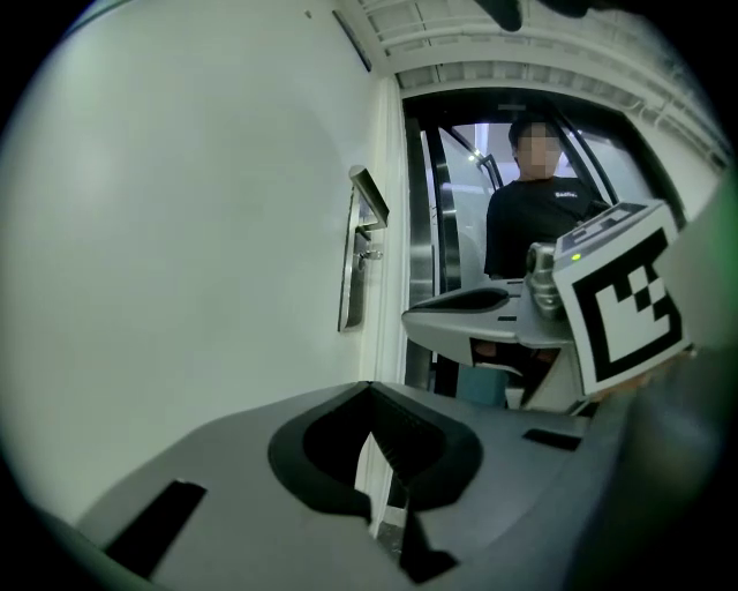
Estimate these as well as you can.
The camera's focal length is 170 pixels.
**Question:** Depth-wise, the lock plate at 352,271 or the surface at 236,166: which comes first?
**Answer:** The nearer one is the surface at 236,166.

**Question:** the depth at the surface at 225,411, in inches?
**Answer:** Looks like 4.0 in.

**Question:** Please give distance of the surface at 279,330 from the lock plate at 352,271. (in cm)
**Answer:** 15.4 cm or so.

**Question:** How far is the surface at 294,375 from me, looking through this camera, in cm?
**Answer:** That's 17.6 cm.

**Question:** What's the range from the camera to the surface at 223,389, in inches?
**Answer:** Its depth is about 4.1 in.

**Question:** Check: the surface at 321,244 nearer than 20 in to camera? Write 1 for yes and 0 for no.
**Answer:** 1

